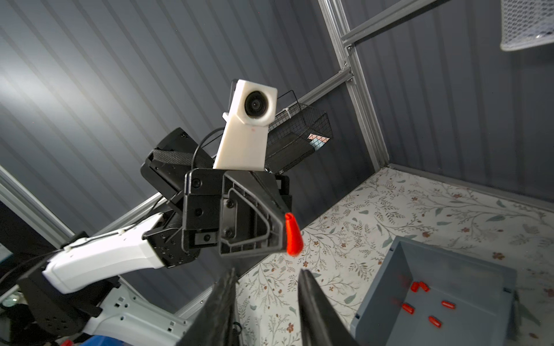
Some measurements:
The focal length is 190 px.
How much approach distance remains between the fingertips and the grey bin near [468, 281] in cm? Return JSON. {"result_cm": 15}
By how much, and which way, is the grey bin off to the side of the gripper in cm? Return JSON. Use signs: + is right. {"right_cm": 33}
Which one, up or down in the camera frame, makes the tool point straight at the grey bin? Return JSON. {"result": "down"}
